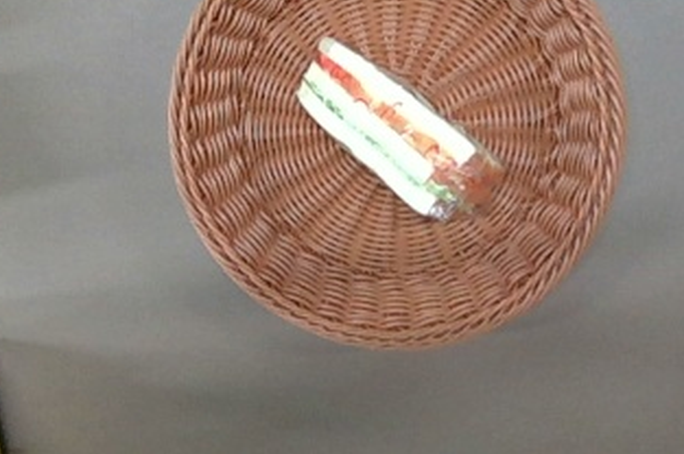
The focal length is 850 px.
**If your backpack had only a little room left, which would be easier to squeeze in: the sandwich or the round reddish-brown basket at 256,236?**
the sandwich

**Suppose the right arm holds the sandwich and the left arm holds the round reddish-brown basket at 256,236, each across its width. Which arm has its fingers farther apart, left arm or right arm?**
left arm

